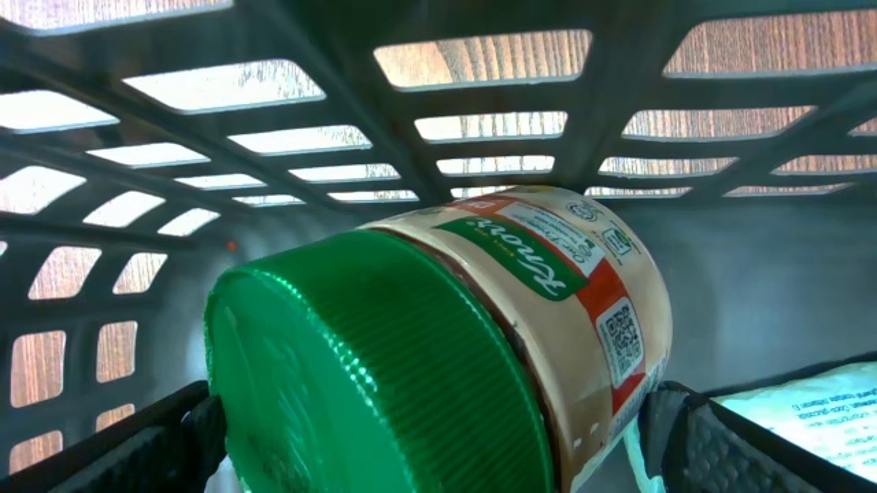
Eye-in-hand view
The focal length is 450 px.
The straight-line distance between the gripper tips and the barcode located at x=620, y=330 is 0.041 m.
